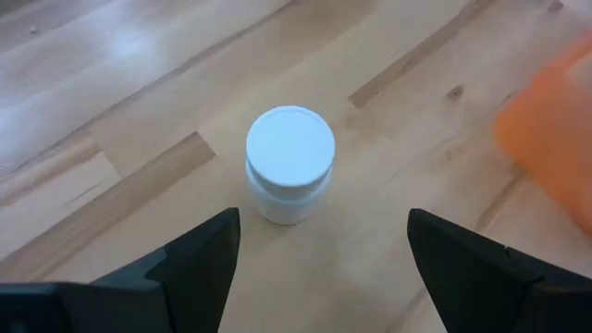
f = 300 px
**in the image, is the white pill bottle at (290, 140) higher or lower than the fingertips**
Higher

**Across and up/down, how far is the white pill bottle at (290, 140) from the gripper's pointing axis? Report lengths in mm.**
Left by 14 mm, up by 23 mm

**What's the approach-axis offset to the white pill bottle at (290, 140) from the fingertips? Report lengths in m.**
0.031 m

